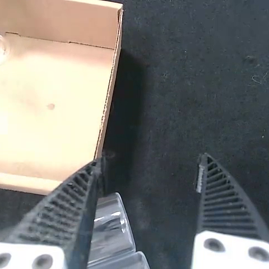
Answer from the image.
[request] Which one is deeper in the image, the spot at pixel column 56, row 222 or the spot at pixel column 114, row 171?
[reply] The spot at pixel column 114, row 171 is further away.
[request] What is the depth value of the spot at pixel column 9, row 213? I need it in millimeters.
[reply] Estimated at 198mm.
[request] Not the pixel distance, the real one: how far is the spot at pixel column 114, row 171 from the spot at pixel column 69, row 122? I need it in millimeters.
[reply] My estimate is 59mm.
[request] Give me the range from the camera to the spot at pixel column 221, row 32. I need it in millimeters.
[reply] Approximately 263mm.
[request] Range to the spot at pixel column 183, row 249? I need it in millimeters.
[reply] Roughly 194mm.
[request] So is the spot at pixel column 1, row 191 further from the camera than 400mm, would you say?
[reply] no
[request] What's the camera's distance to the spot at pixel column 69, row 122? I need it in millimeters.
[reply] About 224mm from the camera.
